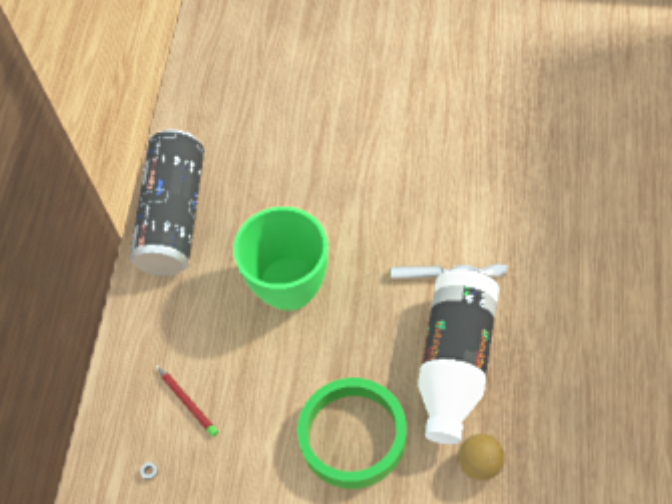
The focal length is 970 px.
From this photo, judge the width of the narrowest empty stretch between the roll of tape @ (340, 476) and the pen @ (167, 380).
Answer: ~7 centimeters
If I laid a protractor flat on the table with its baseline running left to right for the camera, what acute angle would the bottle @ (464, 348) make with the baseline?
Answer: ~78 degrees
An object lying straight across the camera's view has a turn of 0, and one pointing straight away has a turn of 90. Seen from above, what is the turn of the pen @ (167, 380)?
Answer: ~50 degrees
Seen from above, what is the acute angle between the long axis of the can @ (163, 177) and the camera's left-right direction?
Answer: ~87 degrees
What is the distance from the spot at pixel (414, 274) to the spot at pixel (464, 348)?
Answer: ~11 centimeters
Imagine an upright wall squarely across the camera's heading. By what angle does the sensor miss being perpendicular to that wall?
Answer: ~30 degrees
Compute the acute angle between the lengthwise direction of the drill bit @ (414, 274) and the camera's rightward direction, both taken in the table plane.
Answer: ~0 degrees
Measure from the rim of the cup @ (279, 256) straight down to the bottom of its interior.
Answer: ~7 centimeters
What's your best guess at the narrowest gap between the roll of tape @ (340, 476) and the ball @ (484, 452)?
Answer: ~5 centimeters
